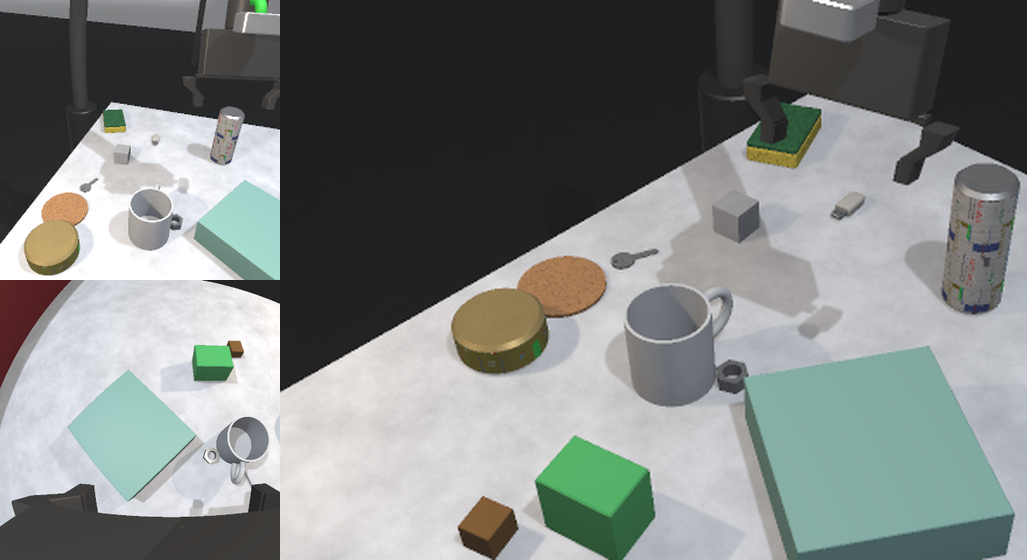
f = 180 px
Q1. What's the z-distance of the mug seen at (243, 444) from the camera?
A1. 30.4 cm

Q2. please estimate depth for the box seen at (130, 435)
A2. 30.0 cm

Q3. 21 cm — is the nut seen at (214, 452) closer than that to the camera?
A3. no

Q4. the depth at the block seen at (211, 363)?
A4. 30.2 cm

